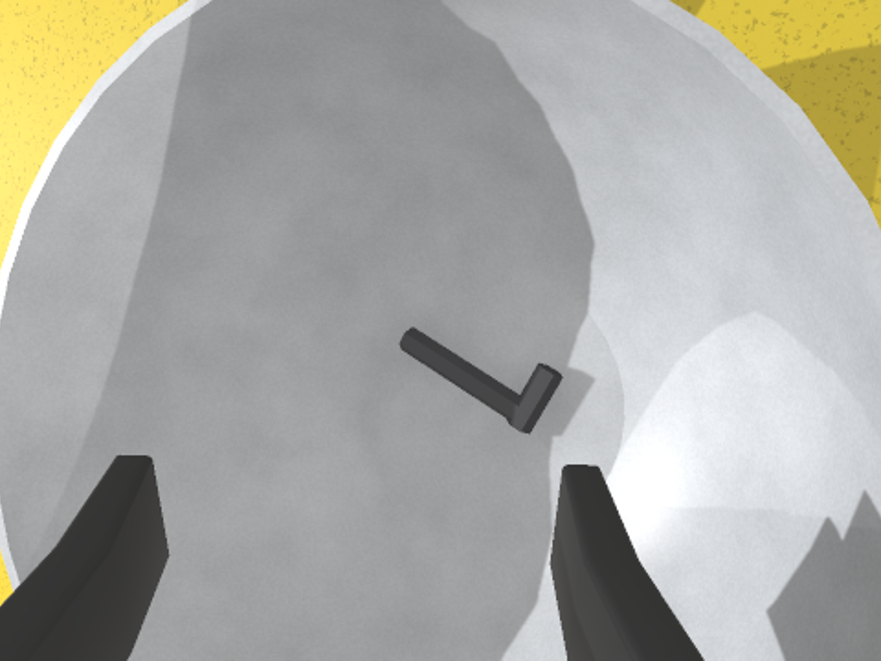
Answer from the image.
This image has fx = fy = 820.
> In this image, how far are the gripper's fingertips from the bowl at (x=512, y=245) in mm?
105mm
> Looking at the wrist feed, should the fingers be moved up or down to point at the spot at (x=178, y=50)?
Up
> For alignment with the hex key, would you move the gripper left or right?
Right
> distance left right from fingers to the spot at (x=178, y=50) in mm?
Left: 42mm
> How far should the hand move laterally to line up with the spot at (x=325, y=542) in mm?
Left: 17mm
